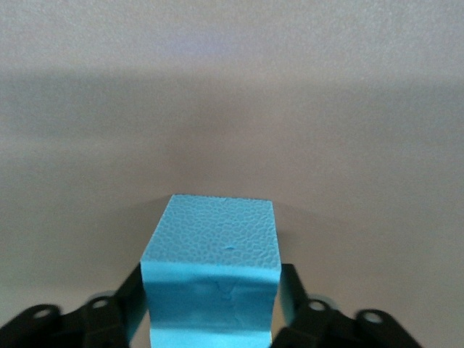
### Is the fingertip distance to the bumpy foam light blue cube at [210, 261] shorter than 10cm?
Yes

